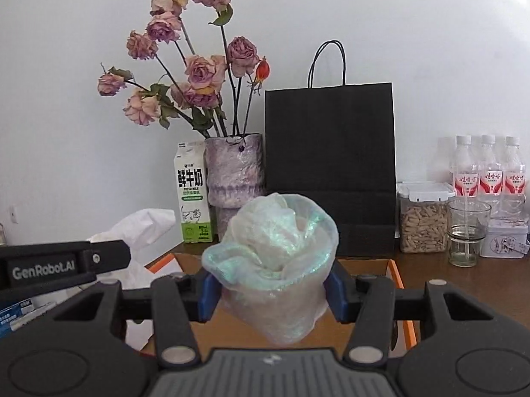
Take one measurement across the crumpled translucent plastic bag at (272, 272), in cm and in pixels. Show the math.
Physical span ≈ 5.3 cm
Endpoints: (237, 317), (323, 210)
Apparent span = √((323 - 237)² + (317 - 210)²) = 137 px
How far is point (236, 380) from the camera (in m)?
0.049
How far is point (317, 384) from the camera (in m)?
0.048
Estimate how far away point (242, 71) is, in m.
0.554
